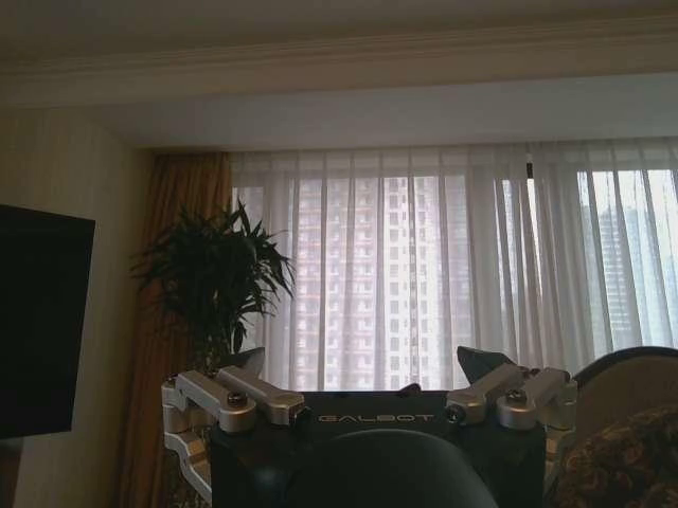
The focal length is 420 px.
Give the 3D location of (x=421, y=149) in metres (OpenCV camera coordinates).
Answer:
(0.529, -0.725, 2.760)

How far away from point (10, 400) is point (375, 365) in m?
1.763

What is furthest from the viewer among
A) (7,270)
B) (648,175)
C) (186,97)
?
(648,175)

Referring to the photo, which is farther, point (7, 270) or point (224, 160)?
point (224, 160)

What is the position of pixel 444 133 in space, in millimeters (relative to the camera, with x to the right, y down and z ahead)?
(603, -732, 2430)

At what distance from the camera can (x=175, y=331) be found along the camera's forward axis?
8.306 ft

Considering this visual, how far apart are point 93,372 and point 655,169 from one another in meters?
3.533

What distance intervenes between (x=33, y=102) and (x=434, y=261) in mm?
2339

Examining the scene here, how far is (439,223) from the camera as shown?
265.7 centimetres

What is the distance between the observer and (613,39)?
1.802 m

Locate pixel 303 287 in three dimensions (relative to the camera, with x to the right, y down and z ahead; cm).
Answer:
(-23.9, 18.0, 266.7)

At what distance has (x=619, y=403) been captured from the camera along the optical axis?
1.749 metres

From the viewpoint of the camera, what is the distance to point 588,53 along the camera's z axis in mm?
1816

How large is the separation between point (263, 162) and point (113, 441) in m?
1.953

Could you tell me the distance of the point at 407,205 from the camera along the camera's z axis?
106.29 inches

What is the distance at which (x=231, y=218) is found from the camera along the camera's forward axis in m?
1.888

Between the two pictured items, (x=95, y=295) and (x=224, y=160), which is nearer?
(x=95, y=295)

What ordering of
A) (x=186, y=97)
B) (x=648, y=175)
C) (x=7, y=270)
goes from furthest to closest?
(x=648, y=175), (x=186, y=97), (x=7, y=270)

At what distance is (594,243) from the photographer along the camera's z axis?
8.388 feet

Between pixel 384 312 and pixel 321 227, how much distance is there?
0.684 meters

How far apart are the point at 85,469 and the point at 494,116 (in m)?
2.862

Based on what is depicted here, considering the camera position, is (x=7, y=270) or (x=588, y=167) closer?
(x=7, y=270)

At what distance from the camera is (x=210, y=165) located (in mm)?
2736
